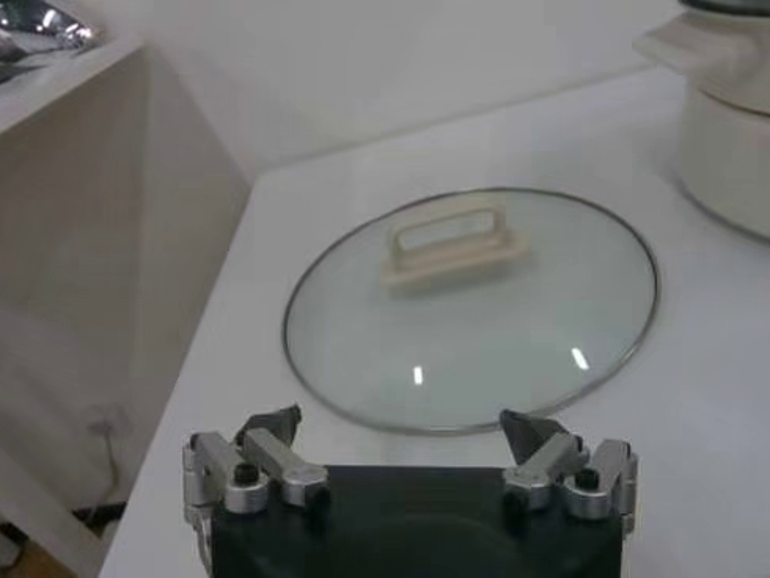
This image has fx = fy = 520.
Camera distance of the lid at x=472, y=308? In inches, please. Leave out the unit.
14.8
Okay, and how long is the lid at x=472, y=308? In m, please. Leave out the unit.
0.273
